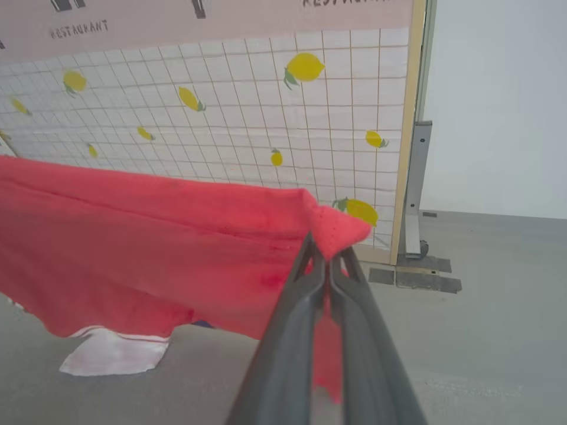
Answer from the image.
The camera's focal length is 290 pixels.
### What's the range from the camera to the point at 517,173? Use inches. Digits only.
27.4

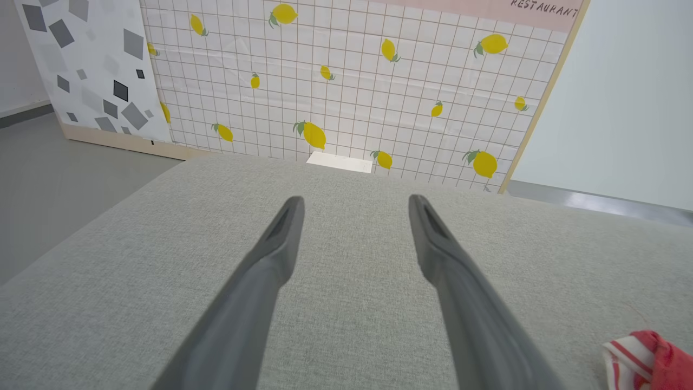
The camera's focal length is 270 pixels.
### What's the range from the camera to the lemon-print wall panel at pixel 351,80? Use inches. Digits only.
32.0

